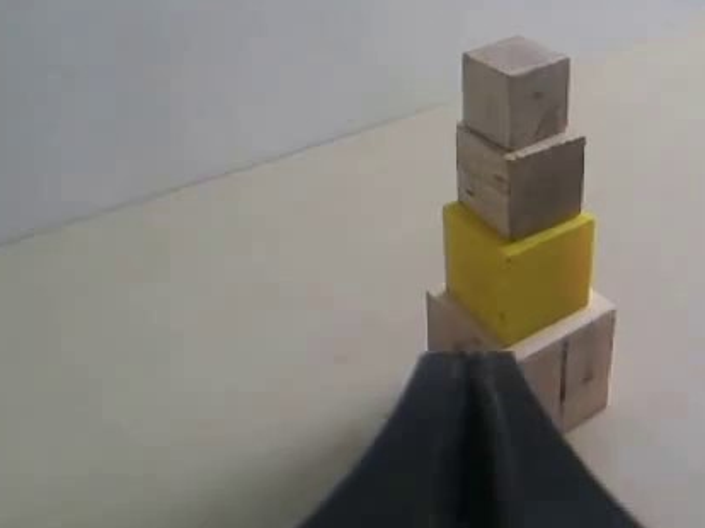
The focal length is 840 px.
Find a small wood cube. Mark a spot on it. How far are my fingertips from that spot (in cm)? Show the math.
Where the fingertips would meet: at (477, 414), depth ≈ 12.0 cm
Small wood cube: at (513, 79), depth ≈ 39.3 cm
Forward = object depth - fingertip depth = 39.3 - 12.0 = 27.3 cm
Right of the fingertips ≈ 2.1 cm
Down from the fingertips ≈ -8.4 cm
Total distance = √(forward² + right² + down²) = √(27.3² + 2.1² + (-8.4)²) = 28.6 cm
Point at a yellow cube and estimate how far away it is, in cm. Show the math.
Pixel: (516, 286)
Edges: (446, 271), (590, 281)
Span in the image = √((590 - 446)² + (281 - 271)²) = 144 px
Actual span ≈ 8.1 cm
Depth = focal length × actual span / span in the image = 840 × 8.1 / 144 = 47.2 cm
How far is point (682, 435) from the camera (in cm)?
49.8
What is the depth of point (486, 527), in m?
0.090
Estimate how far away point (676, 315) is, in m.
0.588
